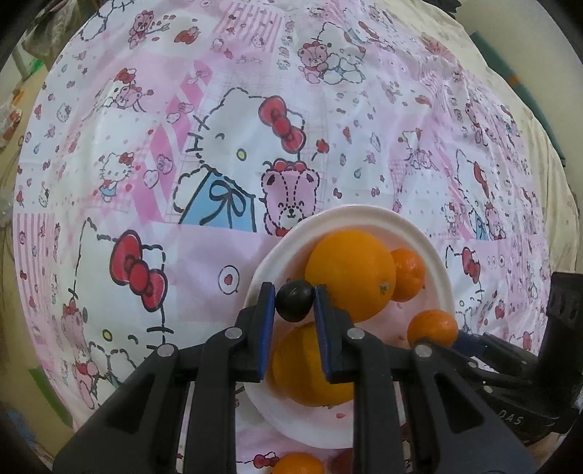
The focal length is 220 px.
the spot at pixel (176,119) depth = 14.1 cm
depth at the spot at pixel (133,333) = 9.8 cm
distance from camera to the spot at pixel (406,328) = 18.0 cm
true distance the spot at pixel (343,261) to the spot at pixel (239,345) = 7.6 cm
